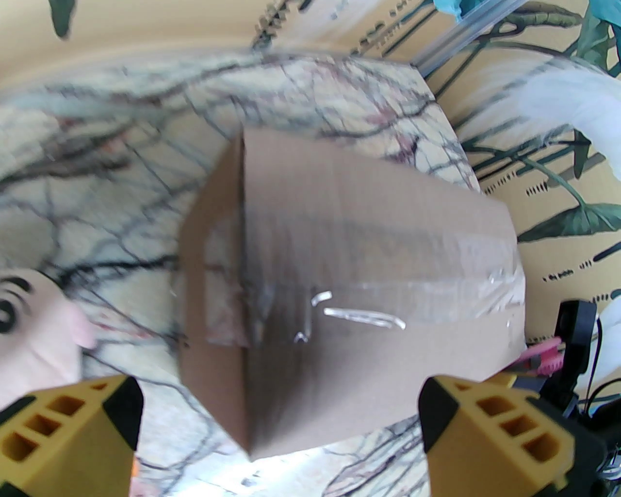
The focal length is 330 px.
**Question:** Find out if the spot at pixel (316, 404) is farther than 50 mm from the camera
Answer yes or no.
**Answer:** yes

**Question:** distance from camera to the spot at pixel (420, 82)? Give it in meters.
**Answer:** 0.552 m

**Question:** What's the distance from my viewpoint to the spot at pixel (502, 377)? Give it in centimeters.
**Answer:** 19.4 cm

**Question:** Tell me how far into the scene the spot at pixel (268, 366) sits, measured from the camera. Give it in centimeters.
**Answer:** 10.8 cm

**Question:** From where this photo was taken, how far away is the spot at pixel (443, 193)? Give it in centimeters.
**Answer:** 17.6 cm

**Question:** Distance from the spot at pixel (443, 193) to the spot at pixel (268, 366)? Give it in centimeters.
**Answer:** 14.2 cm

